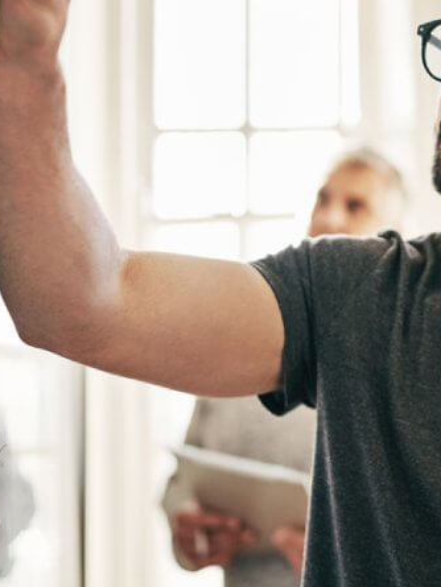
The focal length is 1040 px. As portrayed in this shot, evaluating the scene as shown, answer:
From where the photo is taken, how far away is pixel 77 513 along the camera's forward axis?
6.92ft

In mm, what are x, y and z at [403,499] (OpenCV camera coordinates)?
(182, 205, 1022)

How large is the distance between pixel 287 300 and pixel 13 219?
0.35 metres

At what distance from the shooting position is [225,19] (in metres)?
2.67

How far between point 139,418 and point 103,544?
12.3 inches

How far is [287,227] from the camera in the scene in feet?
8.71

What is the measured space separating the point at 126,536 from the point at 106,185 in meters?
0.84

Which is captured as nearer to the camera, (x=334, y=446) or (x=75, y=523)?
(x=334, y=446)

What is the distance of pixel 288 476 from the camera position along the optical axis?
1.74 meters

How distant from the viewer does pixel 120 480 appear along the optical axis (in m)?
2.49

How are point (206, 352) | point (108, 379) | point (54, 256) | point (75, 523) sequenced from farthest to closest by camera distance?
point (108, 379) → point (75, 523) → point (206, 352) → point (54, 256)

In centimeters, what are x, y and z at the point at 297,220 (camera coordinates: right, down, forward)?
(19, -18, 259)

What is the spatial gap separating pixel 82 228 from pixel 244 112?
1897mm

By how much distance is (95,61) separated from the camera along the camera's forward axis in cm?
237

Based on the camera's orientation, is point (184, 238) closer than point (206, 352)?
No

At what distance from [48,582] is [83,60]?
3.76ft

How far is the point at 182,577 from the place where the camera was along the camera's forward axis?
8.38ft

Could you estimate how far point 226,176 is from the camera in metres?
2.66

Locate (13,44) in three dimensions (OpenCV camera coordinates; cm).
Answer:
(-14, -17, 73)

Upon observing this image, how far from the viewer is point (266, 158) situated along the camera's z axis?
2.66 m

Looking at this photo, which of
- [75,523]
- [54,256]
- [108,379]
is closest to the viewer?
[54,256]

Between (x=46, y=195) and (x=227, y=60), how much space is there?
1950 mm
